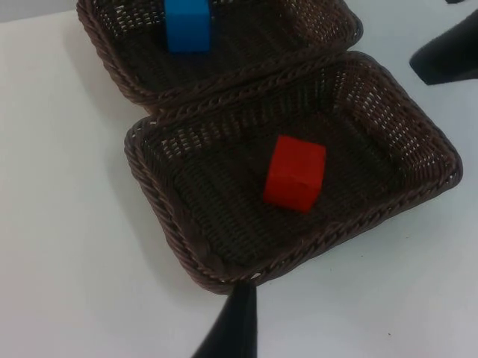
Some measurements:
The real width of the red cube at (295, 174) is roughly 2 in.
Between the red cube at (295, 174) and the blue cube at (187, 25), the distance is 9 in.
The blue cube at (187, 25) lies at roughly 21 in from the camera.
